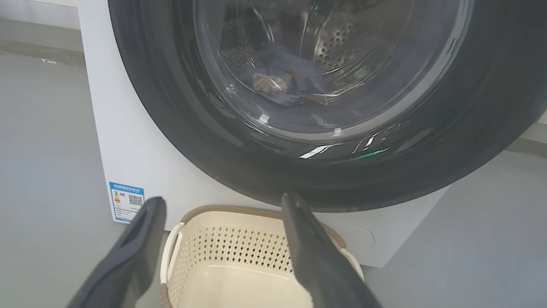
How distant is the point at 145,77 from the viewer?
1.176ft

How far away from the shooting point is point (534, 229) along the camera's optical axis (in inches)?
36.24

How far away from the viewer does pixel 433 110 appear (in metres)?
0.388

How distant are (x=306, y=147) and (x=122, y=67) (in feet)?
0.934

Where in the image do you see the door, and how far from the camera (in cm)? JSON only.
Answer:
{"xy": [149, 62], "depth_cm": 34.9}

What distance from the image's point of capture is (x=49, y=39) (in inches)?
43.25

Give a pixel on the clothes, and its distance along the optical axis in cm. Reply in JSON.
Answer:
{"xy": [289, 77], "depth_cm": 45.8}

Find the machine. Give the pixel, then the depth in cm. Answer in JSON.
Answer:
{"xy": [112, 122], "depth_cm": 42.7}

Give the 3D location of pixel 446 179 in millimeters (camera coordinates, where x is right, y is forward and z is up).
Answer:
(231, 424, -34)

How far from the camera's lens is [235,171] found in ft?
1.452

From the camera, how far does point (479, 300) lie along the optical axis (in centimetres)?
65.9

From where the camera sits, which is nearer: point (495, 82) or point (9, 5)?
point (495, 82)

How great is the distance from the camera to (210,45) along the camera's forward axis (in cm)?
38.3

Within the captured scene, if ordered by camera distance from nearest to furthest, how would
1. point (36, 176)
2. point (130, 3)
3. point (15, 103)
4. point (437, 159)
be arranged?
point (130, 3) → point (437, 159) → point (36, 176) → point (15, 103)

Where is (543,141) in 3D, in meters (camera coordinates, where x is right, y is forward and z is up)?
(1.152, 1.370, 0.055)

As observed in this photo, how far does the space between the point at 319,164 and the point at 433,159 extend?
0.146 m

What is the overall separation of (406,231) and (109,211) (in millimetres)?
605

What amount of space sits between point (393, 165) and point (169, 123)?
31.6 centimetres

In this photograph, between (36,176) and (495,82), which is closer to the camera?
(495,82)

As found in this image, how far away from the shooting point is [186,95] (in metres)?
0.383
